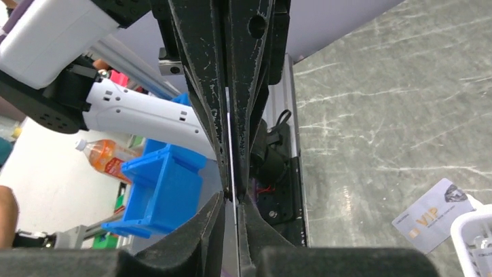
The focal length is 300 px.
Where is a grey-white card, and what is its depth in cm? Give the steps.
Position in the image: (423, 223)
Endpoints: (408, 239), (464, 192)
Span in the image = sqrt((464 - 408)^2 + (239 - 192)^2) = 73 px
Physical span: about 8.4 cm
Depth = focal length * physical span / span in the image = 300 * 8.4 / 73 = 34.5 cm
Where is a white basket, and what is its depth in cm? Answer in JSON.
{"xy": [489, 227], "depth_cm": 30.8}
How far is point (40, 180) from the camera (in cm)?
224.2
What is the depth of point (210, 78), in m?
0.134
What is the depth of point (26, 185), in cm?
216.8
